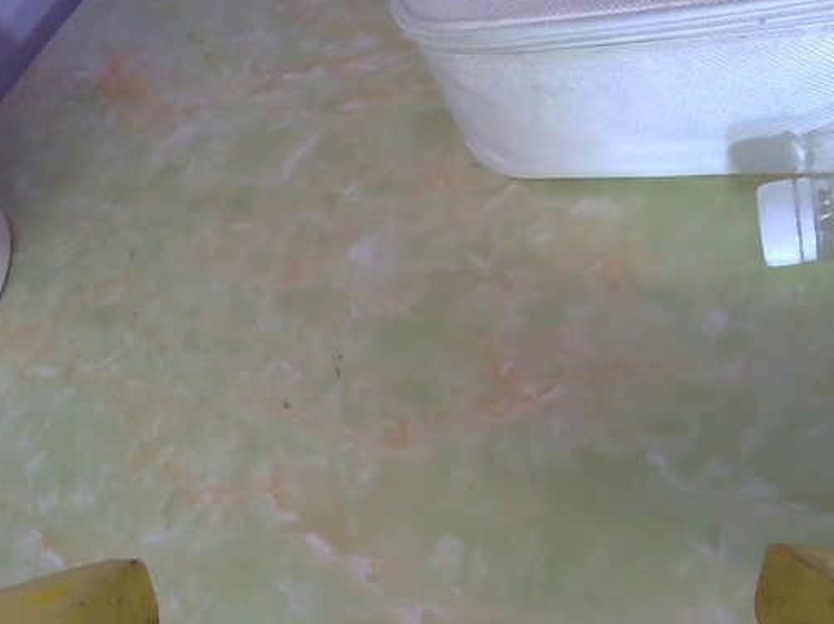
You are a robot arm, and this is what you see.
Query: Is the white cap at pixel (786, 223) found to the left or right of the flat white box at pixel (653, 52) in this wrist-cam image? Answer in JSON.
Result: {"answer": "right"}
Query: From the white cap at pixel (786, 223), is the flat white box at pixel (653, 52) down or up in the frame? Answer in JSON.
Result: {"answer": "up"}
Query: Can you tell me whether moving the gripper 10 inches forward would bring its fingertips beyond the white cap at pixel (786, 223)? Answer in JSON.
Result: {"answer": true}
